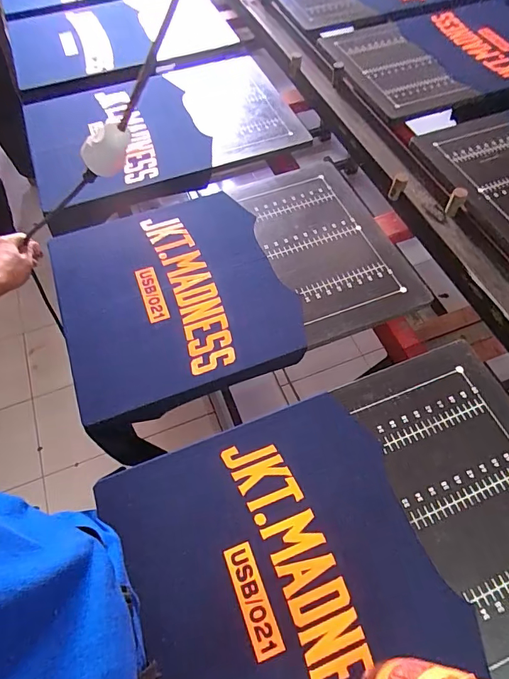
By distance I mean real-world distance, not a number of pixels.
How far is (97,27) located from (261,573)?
1.527 m

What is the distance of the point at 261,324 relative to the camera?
0.716m

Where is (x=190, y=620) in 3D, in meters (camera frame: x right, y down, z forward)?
(-0.075, 0.330, 0.490)

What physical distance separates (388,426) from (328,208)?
18.01 inches

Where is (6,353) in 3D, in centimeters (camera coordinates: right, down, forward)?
(-105.8, 5.8, 178.1)

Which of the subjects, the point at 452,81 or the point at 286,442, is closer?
the point at 286,442

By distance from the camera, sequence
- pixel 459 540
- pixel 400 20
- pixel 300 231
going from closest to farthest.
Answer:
pixel 459 540
pixel 300 231
pixel 400 20

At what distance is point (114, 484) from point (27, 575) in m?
0.276

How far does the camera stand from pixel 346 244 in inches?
31.40

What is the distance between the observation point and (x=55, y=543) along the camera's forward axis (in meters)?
0.375

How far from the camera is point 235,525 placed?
0.541 meters

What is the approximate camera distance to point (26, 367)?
1.743 metres

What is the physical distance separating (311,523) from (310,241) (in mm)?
501

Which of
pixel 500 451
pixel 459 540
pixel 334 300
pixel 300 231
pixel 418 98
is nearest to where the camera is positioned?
pixel 459 540

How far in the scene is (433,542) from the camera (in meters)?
0.527

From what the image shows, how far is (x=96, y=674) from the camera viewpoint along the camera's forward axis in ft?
1.043

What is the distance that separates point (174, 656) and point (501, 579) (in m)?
0.396

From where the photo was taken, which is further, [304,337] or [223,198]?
[223,198]

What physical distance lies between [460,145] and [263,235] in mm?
546

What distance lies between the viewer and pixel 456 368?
2.131 ft

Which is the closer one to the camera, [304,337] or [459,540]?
[459,540]

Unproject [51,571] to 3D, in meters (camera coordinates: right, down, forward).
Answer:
(-0.157, 0.180, 0.323)

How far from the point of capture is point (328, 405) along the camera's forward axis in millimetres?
620
